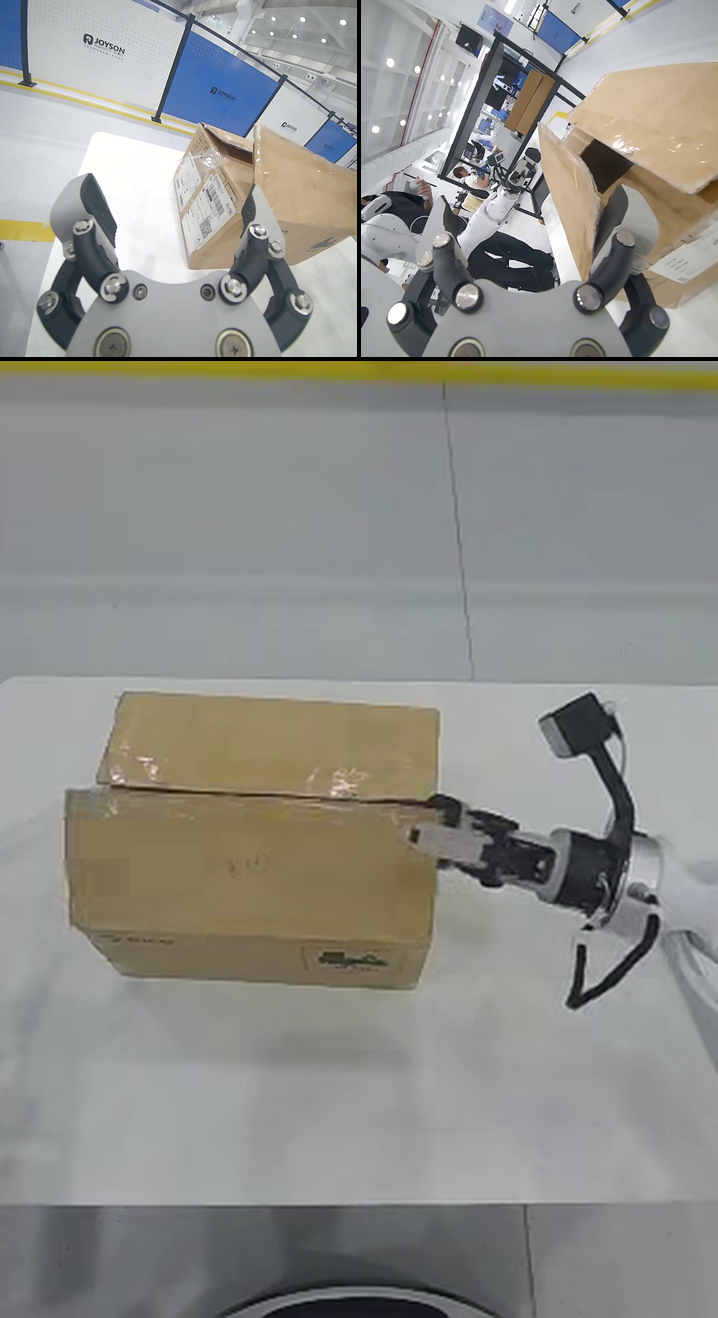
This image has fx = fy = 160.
<question>When you look at this photo, can you tell me which of the two, the box at [211, 203] or the spot at pixel [89, 31], is positioned farther away from the camera that took it?</question>
<answer>The spot at pixel [89, 31].</answer>
<question>When you look at this photo, can you tell me which of the two, the spot at pixel [265, 215] or the spot at pixel [228, 121], is positioned farther away from the camera that took it?</question>
<answer>The spot at pixel [228, 121].</answer>
<question>When you look at this photo, can you tell me which of the two, the spot at pixel [185, 273] or the spot at pixel [270, 73], is positioned farther away from the camera that took it?</question>
<answer>The spot at pixel [270, 73].</answer>
